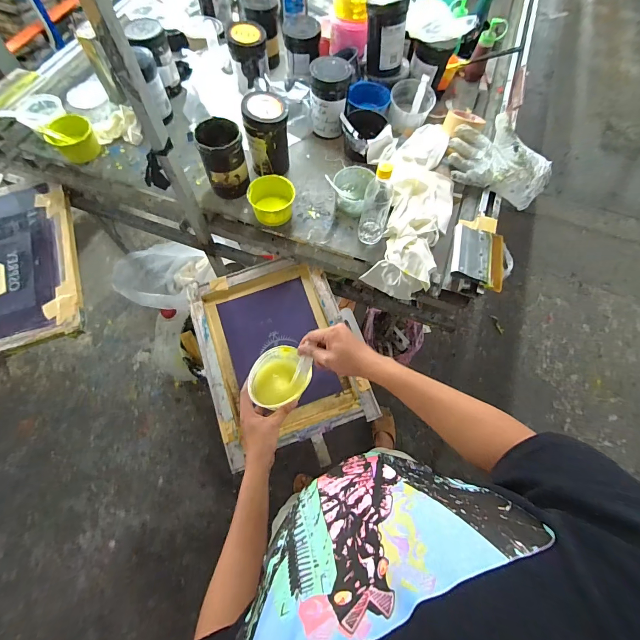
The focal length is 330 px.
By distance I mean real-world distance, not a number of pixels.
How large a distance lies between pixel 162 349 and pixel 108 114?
2.617ft

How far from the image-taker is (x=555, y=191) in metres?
2.259

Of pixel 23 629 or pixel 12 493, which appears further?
pixel 12 493

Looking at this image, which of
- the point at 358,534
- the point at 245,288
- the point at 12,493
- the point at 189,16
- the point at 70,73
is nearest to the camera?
the point at 358,534

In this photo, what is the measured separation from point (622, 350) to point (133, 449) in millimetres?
2418

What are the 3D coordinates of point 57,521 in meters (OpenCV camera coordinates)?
(-1.078, 0.825, 1.352)

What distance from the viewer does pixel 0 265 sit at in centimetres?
93.5

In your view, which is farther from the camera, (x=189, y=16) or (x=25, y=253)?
(x=189, y=16)

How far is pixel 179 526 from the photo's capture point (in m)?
1.378

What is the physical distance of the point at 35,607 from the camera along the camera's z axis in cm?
126.7

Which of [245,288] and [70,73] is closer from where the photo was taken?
[245,288]

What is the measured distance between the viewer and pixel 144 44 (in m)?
0.903

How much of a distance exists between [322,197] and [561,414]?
1443mm

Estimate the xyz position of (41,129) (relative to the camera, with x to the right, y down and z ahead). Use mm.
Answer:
(-749, -514, 888)

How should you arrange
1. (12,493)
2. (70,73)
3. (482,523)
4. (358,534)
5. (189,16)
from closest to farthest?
(482,523) → (358,534) → (70,73) → (189,16) → (12,493)

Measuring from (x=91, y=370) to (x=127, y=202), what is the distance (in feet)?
3.405

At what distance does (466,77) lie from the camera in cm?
116.3

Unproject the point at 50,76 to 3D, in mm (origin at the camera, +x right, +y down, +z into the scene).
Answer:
(-881, -798, 1078)

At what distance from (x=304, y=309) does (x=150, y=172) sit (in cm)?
48.2

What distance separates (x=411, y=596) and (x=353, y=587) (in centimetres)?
6.9

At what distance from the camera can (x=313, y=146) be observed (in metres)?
0.998

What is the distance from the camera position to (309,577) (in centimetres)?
30.9

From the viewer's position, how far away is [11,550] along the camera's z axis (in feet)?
4.377
